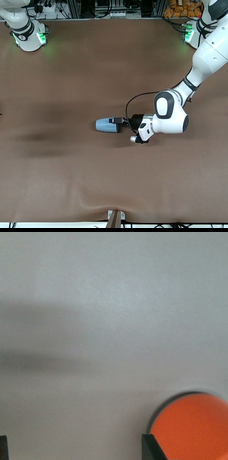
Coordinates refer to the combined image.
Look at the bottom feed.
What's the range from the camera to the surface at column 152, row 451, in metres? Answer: about 0.125 m
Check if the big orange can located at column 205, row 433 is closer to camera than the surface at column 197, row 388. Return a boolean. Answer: true
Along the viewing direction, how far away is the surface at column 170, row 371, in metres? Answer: about 0.434 m
